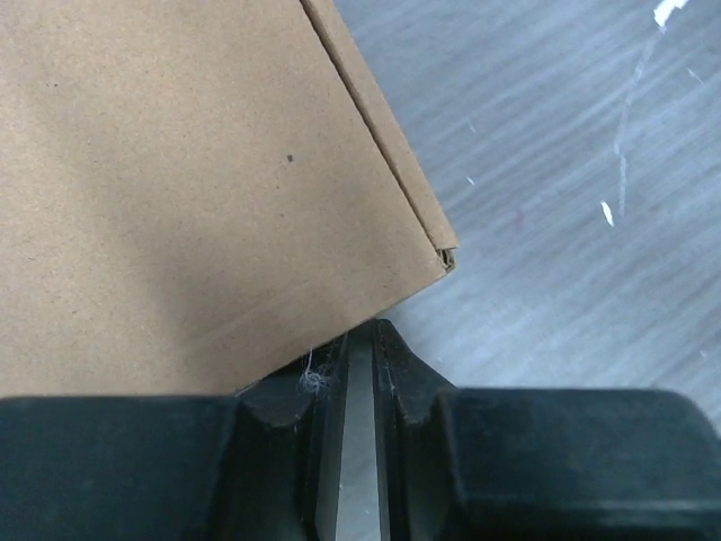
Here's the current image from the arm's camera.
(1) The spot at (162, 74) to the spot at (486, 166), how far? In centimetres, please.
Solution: Roughly 10.8 centimetres
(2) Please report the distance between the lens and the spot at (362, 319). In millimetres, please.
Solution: Roughly 106 millimetres
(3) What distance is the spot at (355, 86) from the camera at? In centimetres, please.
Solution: Roughly 10.5 centimetres
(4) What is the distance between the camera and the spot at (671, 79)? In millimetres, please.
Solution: Roughly 167 millimetres
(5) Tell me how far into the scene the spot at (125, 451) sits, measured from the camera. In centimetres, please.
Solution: Roughly 3.3 centimetres
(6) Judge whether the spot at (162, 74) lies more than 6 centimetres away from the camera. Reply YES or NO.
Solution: YES
